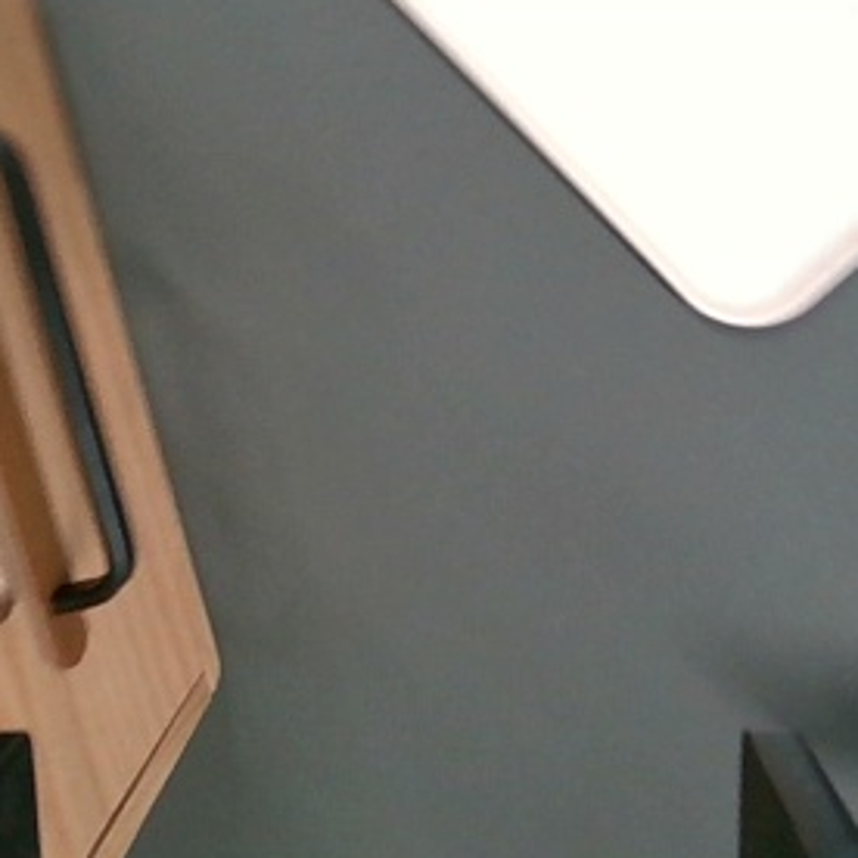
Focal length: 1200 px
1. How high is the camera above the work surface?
~50.5 cm
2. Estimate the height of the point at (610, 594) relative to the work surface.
~0.0 cm
